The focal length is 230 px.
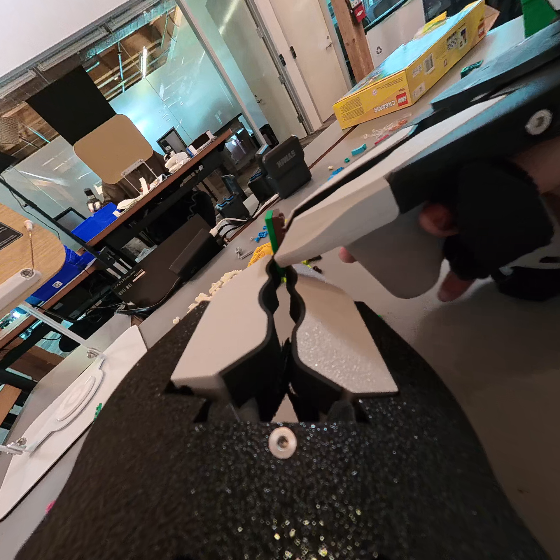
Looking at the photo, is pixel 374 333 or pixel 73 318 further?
pixel 73 318

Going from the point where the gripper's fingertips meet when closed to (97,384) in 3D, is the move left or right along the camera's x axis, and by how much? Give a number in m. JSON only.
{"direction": "left", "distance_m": 0.263}

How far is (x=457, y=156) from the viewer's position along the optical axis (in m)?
0.07

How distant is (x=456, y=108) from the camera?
0.340 ft

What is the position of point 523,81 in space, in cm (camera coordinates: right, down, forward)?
(7.6, -6.2, 7.3)

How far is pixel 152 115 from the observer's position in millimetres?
3136

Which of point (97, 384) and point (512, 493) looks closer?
point (512, 493)

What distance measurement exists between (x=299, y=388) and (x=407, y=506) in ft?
0.12

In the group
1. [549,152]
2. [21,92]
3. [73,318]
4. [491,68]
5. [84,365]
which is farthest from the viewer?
[21,92]

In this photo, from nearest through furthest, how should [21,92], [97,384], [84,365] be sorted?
1. [97,384]
2. [84,365]
3. [21,92]

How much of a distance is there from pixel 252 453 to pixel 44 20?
432.3 cm

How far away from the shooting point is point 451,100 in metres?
0.10

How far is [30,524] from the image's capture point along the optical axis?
0.746 ft

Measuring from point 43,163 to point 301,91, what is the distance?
378.6cm

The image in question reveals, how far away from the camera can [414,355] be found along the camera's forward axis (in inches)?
2.89

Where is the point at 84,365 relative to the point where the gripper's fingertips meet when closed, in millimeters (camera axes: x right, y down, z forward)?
(-369, 171, 300)

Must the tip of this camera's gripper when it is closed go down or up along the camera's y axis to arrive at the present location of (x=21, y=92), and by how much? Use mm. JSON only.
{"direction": "up", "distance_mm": 2057}

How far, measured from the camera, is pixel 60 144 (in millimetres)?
2779

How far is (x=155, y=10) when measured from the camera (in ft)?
9.51

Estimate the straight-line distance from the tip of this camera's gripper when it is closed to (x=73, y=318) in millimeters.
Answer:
2491

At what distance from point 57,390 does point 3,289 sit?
0.817 feet

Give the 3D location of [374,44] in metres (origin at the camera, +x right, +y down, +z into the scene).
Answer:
(1.379, -3.450, 3.446)

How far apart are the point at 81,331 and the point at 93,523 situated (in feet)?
7.58

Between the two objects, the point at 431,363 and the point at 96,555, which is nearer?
the point at 96,555

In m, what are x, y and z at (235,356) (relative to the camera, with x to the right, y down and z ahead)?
(-0.014, 0.023, 0.072)

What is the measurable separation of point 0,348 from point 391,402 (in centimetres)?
213.6

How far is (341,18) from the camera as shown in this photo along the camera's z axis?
271.2 centimetres
